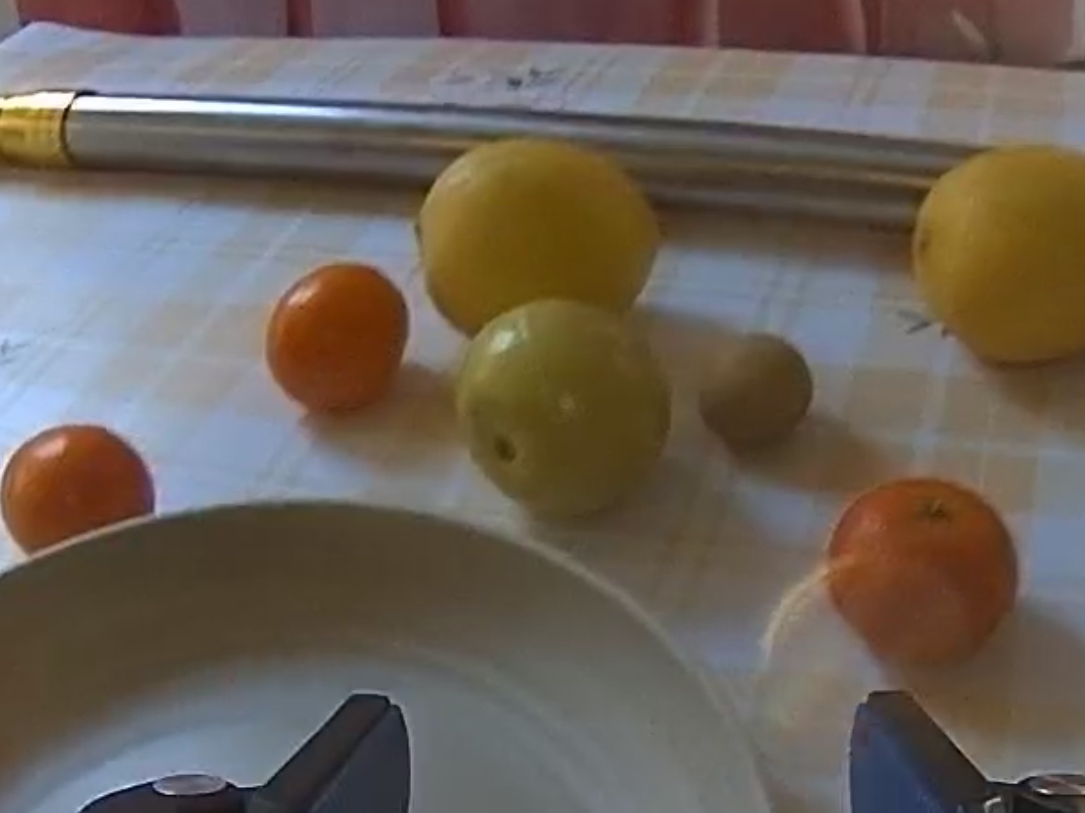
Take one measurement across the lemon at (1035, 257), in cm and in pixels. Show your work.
True size ≈ 5.2 cm
Edge pixels: (1035, 147), (1035, 361)
Apparent size = 361 - 147 = 214 px
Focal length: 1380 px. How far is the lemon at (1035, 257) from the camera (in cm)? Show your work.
Depth = focal length · true size / apparent size = 1380 · 5.2 / 214 = 33.5 cm
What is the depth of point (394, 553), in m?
0.273
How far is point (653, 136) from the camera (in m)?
0.406
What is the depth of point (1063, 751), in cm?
24.5
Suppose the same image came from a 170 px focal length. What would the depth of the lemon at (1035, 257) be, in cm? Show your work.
Depth = focal length · true size / apparent size = 170 · 5.2 / 214 = 4.1 cm
